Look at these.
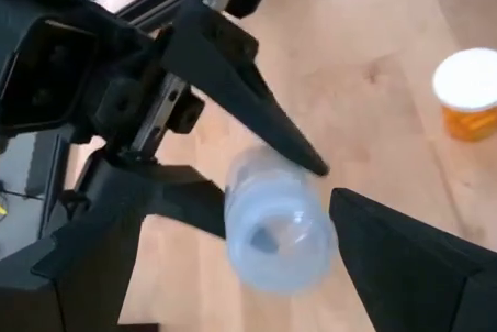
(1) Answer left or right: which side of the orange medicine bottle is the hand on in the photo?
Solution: left
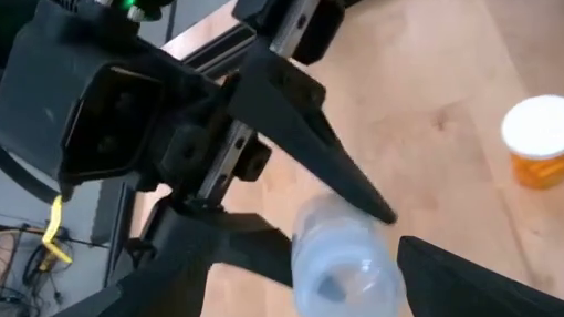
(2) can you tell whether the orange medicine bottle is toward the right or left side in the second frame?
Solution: right
